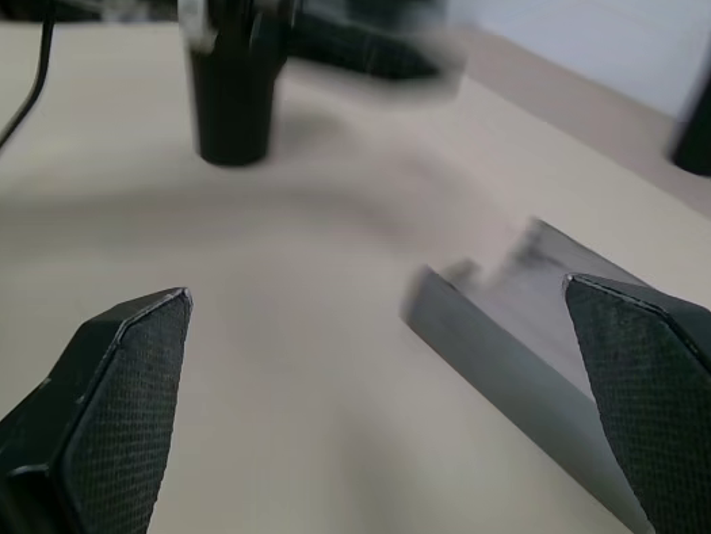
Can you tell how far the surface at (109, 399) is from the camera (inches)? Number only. 2.5
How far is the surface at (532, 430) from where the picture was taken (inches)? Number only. 10.0
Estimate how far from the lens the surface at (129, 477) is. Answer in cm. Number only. 6.9
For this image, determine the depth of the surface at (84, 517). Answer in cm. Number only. 5.8
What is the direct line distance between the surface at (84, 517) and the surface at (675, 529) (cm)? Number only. 7.4
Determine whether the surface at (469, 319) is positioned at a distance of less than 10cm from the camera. no
